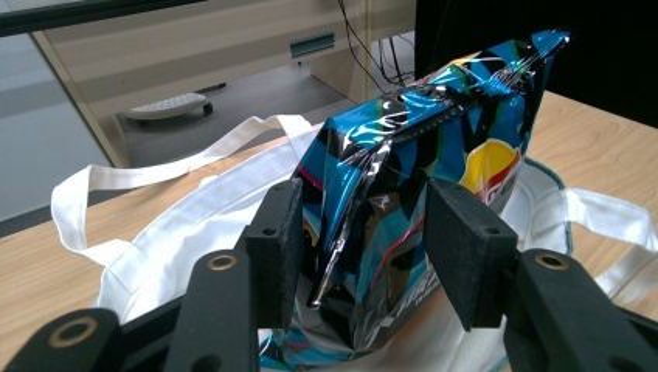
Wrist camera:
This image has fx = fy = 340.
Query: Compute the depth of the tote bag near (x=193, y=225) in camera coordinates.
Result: 274 mm
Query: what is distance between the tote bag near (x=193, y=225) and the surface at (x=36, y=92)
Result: 1133 mm
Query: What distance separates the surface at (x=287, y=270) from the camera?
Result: 80 mm
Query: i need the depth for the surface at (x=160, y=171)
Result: 398 mm
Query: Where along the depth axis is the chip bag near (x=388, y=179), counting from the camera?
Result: 96 mm
